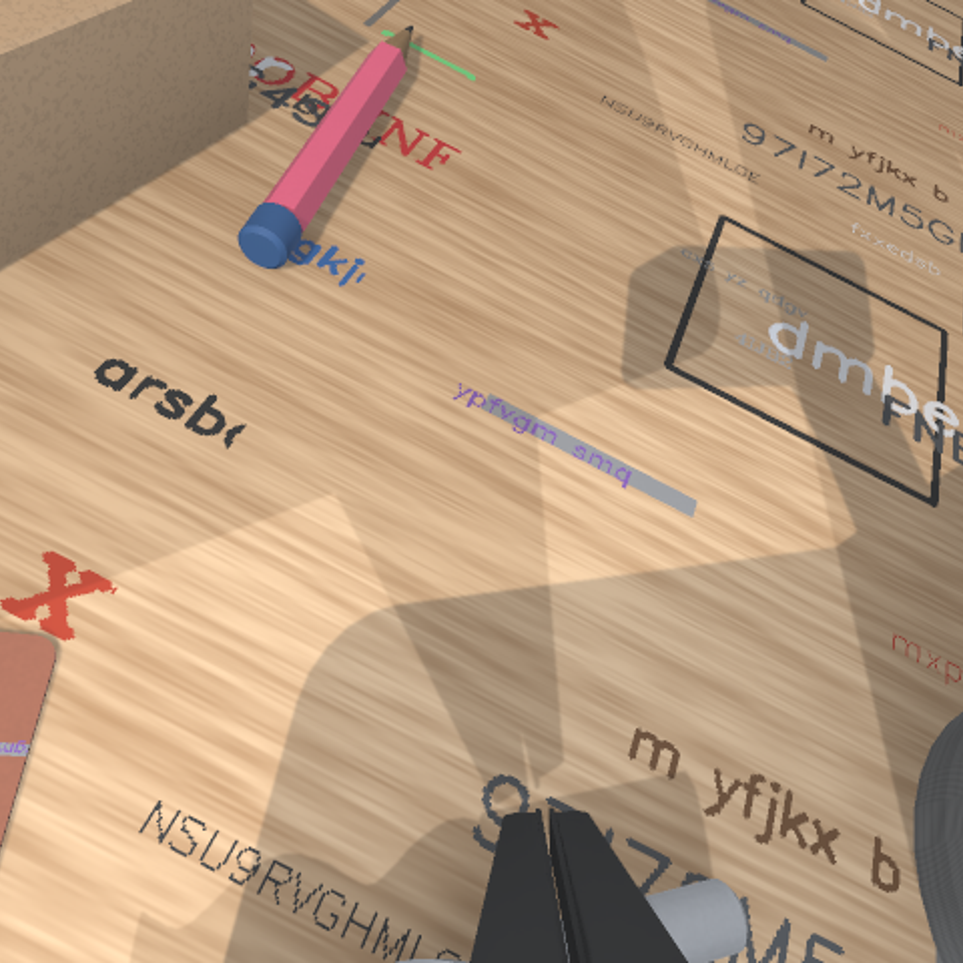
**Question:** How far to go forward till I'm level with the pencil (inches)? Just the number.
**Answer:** 2.9

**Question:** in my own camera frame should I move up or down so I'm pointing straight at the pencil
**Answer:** up

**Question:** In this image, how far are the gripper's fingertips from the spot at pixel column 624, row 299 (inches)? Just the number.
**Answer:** 4.7

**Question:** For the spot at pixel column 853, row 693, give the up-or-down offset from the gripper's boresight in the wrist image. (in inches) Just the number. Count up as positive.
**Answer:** 0.2

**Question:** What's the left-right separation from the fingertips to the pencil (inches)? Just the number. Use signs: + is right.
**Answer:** -1.6

